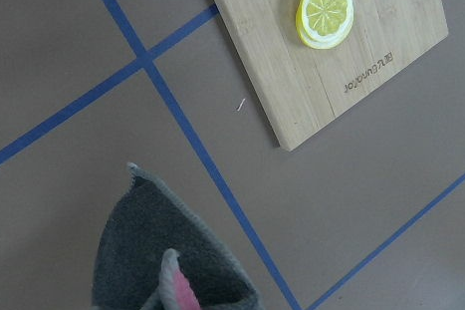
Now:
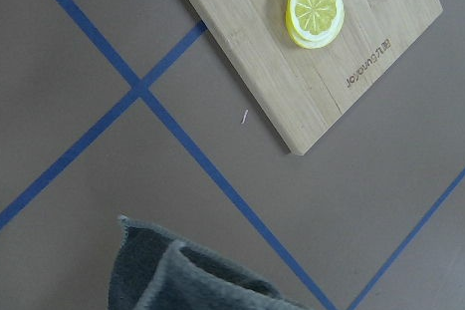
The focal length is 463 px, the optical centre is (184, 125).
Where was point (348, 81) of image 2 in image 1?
[347, 86]
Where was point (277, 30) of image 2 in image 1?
[286, 25]
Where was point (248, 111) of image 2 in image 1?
[245, 99]
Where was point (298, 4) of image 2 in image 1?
[310, 3]
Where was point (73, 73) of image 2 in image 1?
[82, 33]
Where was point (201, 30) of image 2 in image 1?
[213, 13]
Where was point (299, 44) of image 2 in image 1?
[305, 42]
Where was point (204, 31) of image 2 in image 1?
[215, 14]
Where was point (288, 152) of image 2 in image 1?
[277, 145]
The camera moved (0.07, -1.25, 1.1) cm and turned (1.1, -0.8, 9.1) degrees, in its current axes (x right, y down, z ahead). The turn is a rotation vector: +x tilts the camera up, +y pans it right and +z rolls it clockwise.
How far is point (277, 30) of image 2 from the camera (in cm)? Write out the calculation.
Same point in image 1: (286, 25)
Lens distortion: small
Corrected for the turn = (286, 25) rotated by (-1.1, 0.8, -9.1) degrees = (276, 19)
Disparity in y = 19 - 30 = -11 px
Pixels from centre = 19 - 125 = -106 px
Depth = (focal length × move down - pixels from centre × move ahead) / disparity = (463 × (-1.25) - (-106) × 1.1) / (-11) = (-578.75 - (-116.6)) / (-11) = -462.15 / (-11) = 42.0 cm
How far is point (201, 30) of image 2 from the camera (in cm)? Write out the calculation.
Same point in image 1: (213, 13)
Lens distortion: small
Corrected for the turn = (213, 13) rotated by (-1.1, 0.8, -9.1) degrees = (202, 19)
Disparity in y = 19 - 30 = -11 px
Pixels from centre = 19 - 125 = -106 px
Depth = (focal length × move down - pixels from centre × move ahead) / disparity = (463 × (-1.25) - (-106) × 1.1) / (-11) = (-578.75 - (-116.6)) / (-11) = -462.15 / (-11) = 42.0 cm
